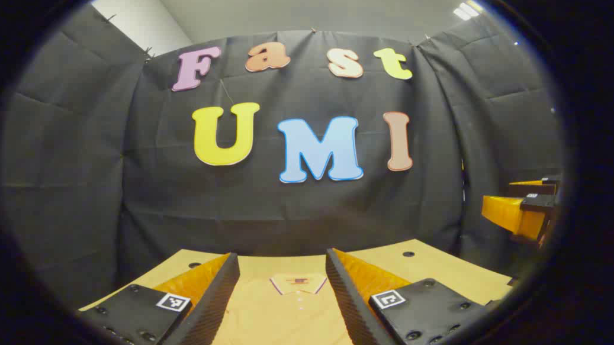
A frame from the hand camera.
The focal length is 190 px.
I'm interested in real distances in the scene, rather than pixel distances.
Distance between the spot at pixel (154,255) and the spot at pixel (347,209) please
0.957 m

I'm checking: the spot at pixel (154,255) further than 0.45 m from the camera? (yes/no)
Yes

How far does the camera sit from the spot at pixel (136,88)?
Around 0.614 m.

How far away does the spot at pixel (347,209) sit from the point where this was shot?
0.691 m, roughly.

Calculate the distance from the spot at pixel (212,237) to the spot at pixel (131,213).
Approximately 0.497 m.

